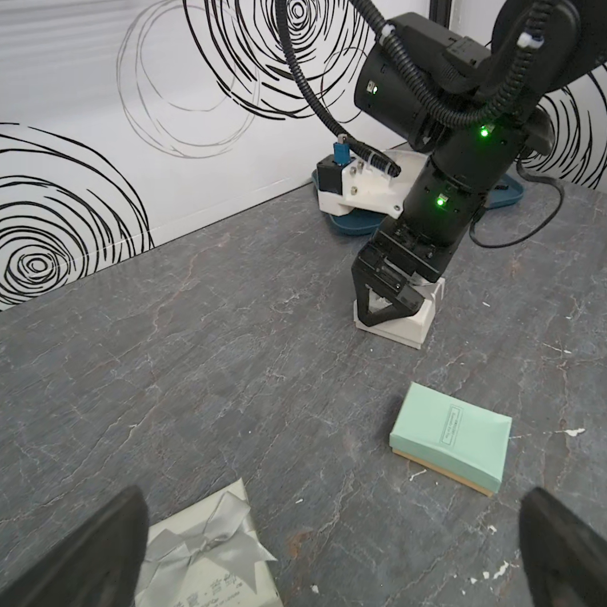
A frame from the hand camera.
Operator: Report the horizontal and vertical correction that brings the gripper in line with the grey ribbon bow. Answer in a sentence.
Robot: The alignment correction needed for the grey ribbon bow in the tool frame is 7.0 cm left and 14.7 cm down.
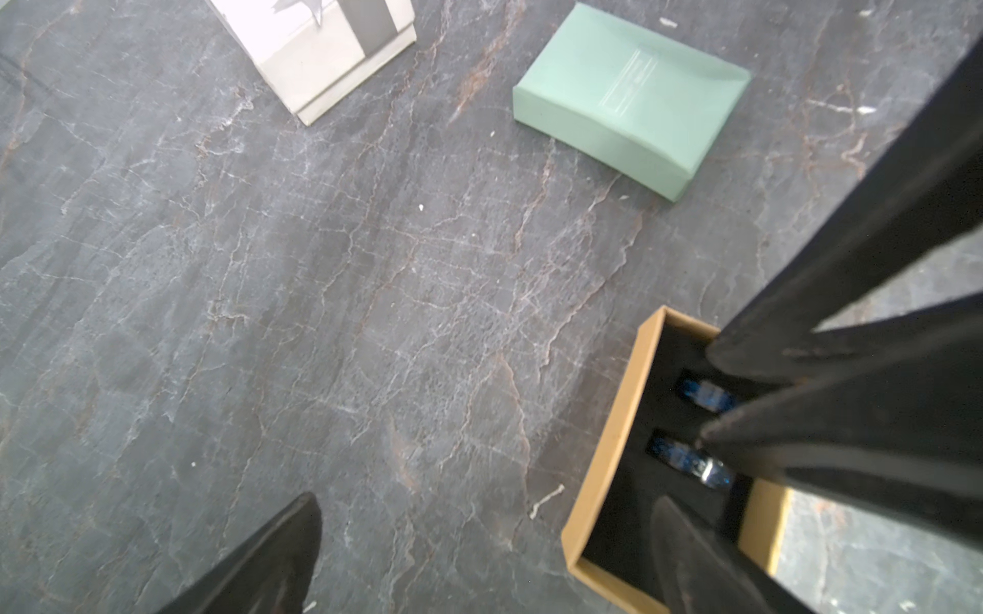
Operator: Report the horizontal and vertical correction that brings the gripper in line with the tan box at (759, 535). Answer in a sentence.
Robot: The alignment correction needed for the tan box at (759, 535) in the tool frame is 7.4 cm right and 0.6 cm down.
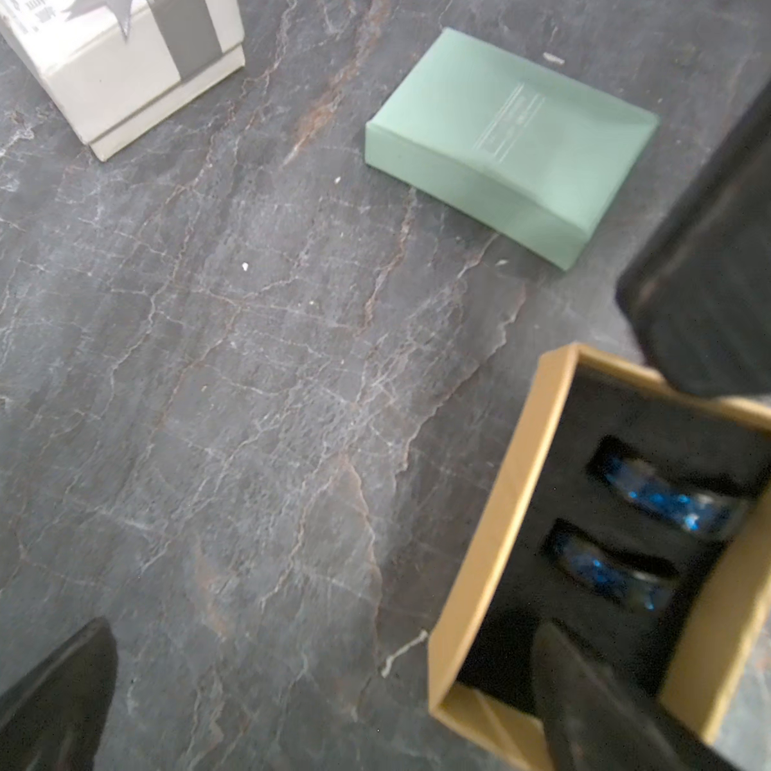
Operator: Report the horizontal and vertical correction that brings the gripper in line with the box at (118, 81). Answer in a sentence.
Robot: The alignment correction needed for the box at (118, 81) in the tool frame is 7.5 cm left and 11.0 cm up.
